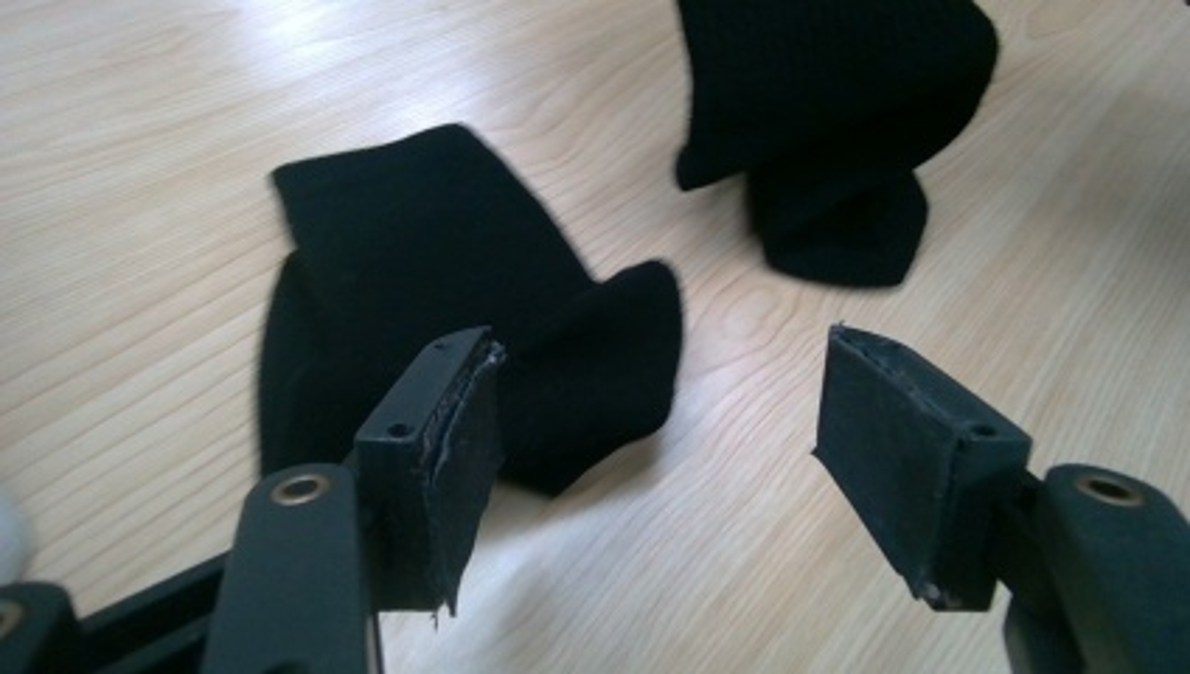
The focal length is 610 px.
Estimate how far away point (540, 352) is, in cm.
15.4
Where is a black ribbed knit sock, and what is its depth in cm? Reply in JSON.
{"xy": [840, 82], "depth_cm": 16.4}
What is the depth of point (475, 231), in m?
0.184
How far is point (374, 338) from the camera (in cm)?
15.8
